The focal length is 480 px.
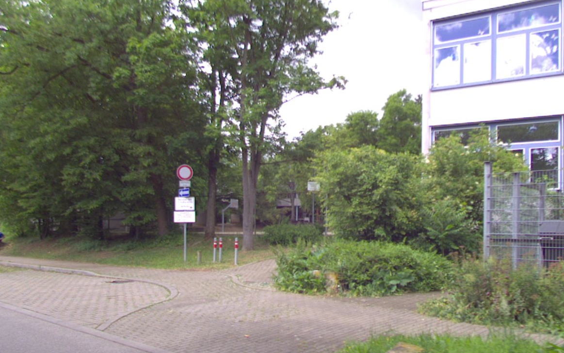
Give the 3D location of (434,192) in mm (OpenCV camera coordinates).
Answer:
(4268, 426, 13283)

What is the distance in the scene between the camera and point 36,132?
24.5 metres

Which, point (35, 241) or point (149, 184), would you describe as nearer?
point (149, 184)

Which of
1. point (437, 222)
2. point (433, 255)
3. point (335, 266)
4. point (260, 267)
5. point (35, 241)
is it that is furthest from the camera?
point (35, 241)

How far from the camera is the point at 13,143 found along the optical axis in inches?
953

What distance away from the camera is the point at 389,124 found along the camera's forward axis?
125 ft

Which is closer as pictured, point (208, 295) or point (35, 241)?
point (208, 295)

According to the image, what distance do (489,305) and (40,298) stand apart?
9811 mm

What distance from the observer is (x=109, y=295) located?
12073 millimetres

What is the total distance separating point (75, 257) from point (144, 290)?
45.2 ft

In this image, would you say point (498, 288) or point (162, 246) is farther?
point (162, 246)

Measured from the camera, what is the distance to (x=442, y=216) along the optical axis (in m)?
12.7

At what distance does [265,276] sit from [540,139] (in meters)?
12.4

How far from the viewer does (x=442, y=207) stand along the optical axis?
453 inches

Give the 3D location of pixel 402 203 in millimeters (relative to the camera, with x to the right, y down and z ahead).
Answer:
(2970, 648, 11725)

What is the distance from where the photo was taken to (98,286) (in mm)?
13816

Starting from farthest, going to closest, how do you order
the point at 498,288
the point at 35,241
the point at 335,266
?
1. the point at 35,241
2. the point at 335,266
3. the point at 498,288

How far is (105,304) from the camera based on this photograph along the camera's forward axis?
34.0 ft

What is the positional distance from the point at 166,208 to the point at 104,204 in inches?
136

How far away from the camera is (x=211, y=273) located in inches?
634

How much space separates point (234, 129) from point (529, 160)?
43.1 ft

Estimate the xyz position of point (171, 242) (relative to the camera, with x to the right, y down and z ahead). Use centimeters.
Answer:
(-545, 321, 2429)

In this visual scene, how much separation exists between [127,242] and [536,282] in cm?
2381
